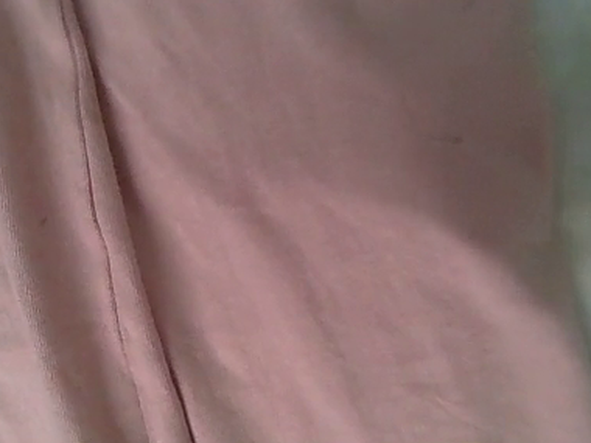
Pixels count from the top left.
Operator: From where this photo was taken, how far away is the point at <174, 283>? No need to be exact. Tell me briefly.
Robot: The depth of the point at <174, 283> is 17 cm.
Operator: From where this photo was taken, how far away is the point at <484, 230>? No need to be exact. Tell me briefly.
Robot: The depth of the point at <484, 230> is 14 cm.
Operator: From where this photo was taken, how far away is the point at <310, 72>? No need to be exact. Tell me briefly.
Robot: The depth of the point at <310, 72> is 15 cm.
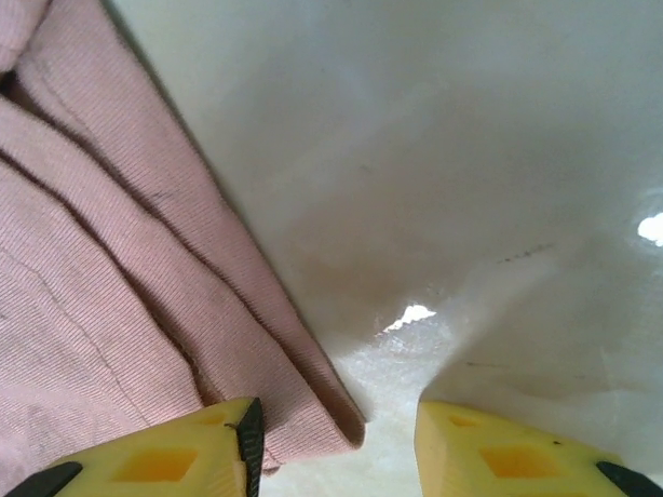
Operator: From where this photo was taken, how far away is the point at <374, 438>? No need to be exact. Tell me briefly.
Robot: The depth of the point at <374, 438> is 10 cm.
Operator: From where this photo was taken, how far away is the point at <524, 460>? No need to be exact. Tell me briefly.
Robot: The depth of the point at <524, 460> is 7 cm.
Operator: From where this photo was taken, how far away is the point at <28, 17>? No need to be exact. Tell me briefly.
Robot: The depth of the point at <28, 17> is 8 cm.
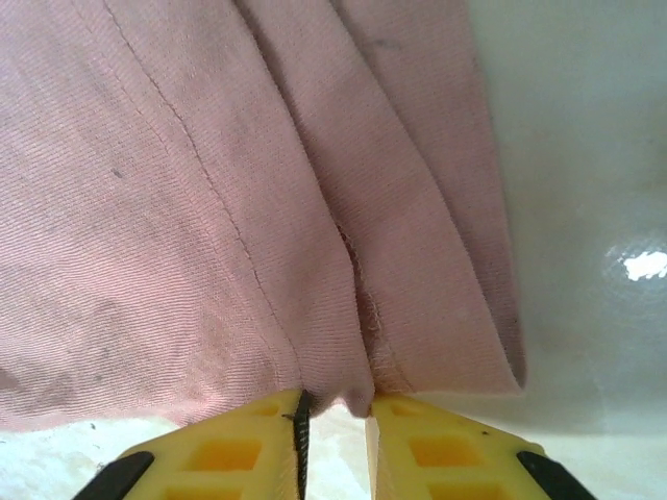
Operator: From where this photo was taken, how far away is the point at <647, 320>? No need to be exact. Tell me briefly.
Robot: The depth of the point at <647, 320> is 7 cm.
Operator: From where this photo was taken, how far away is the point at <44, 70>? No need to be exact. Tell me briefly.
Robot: The depth of the point at <44, 70> is 8 cm.
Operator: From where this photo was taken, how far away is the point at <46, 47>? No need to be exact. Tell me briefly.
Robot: The depth of the point at <46, 47> is 8 cm.
